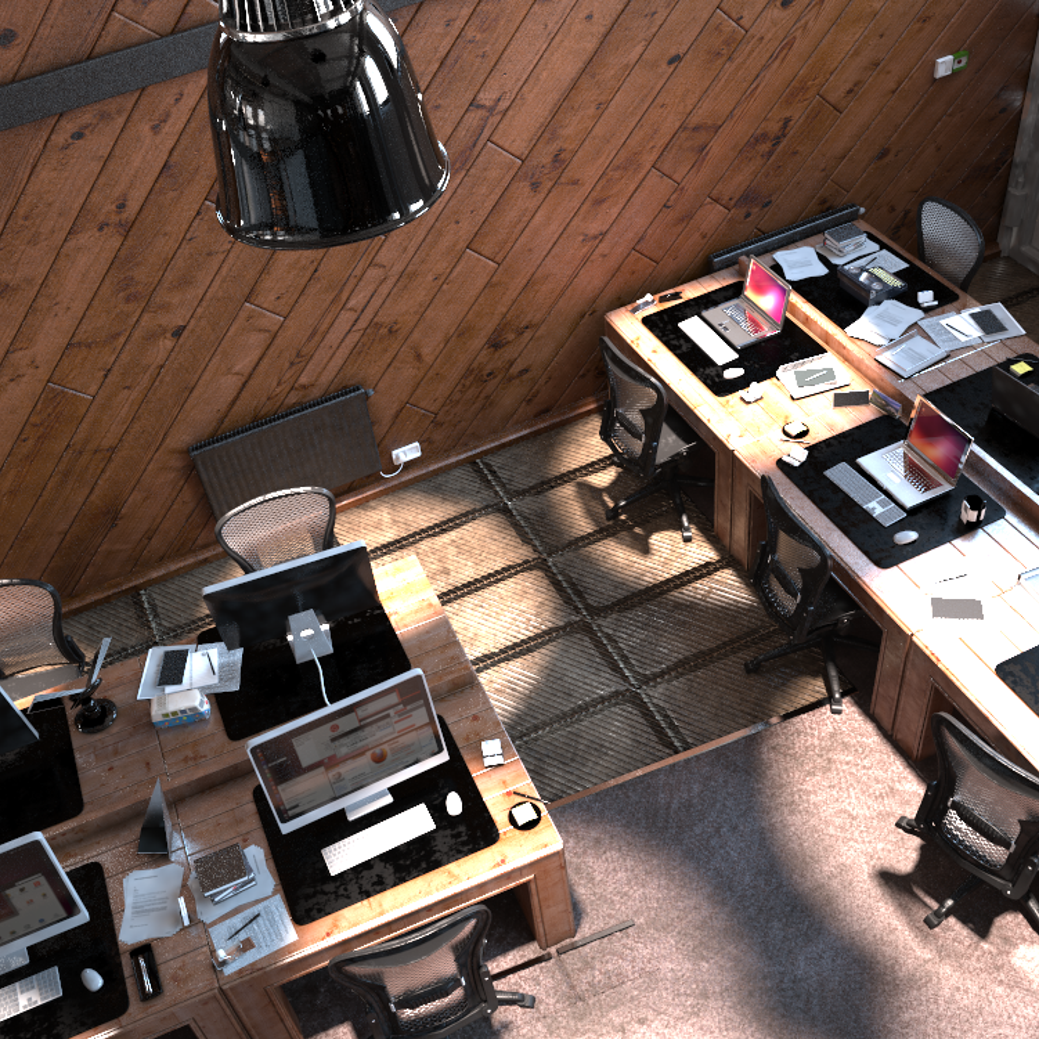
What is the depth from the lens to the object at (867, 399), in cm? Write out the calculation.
Opposite edges: (833, 395), (901, 407)
Physical size parallel to the image plane: about 34.5 cm
Apparent size = sqrt((901 - 833)^2 + (407 - 395)^2) = 69 px
Focal length: about 1230 px
Distance from the camera = focal length * physical size / apparent size = 1230 * 34.5 / 69 = 615.0 cm
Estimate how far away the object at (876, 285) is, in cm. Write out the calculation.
Opposite edges: (839, 284), (907, 287)
Physical size parallel to the image plane: about 37.4 cm
Apparent size = sqrt((907 - 839)^2 + (287 - 284)^2) = 68 px
Distance from the camera = focal length * physical size / apparent size = 1230 * 37.4 / 68 = 676.5 cm
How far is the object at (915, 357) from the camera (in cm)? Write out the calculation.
Opposite edges: (875, 358), (947, 354)
Physical size parallel to the image plane: about 37.4 cm
Apparent size = sqrt((947 - 875)^2 + (358 - 354)^2) = 72 px
Distance from the camera = focal length * physical size / apparent size = 1230 * 37.4 / 72 = 638.9 cm
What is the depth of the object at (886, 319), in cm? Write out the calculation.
Opposite edges: (850, 334), (923, 313)
Physical size parallel to the image plane: about 41.3 cm
Apparent size = sqrt((923 - 850)^2 + (334 - 313)^2) = 76 px
Distance from the camera = focal length * physical size / apparent size = 1230 * 41.3 / 76 = 668.4 cm
